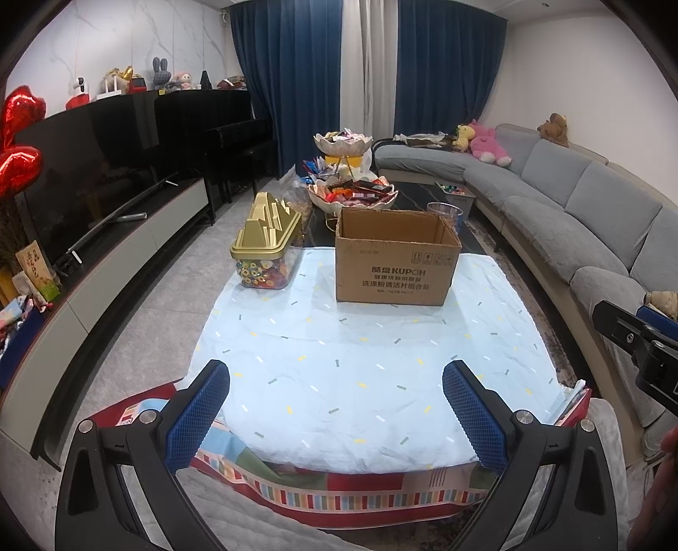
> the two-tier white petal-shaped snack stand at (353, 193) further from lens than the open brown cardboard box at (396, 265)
yes
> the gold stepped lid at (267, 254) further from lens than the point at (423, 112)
no
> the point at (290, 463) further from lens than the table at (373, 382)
no
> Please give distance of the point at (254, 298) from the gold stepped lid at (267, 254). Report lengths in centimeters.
approx 10.5 centimeters
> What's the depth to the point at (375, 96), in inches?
Somewhere near 85.5 inches.
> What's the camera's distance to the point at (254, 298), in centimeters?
Roughly 54.9 centimeters from the viewpoint.
